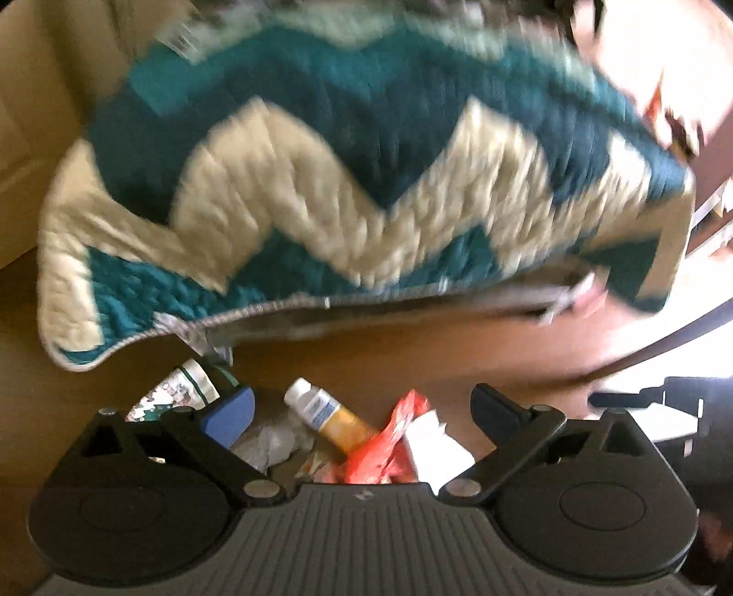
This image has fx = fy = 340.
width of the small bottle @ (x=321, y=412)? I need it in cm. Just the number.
4.9
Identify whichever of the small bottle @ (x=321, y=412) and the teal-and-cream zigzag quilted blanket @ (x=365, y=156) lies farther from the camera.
small bottle
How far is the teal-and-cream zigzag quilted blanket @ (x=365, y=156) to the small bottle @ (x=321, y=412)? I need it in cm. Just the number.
34.3
